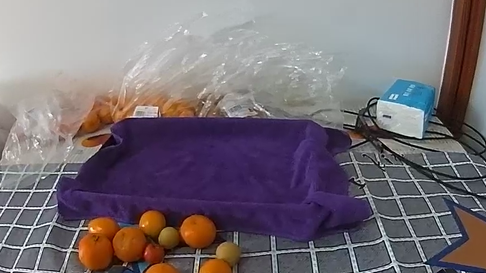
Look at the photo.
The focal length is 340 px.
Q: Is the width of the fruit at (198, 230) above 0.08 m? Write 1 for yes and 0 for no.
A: 0
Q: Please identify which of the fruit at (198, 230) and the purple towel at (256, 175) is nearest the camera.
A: the fruit
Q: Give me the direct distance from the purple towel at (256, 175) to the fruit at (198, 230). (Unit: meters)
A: 0.137 m
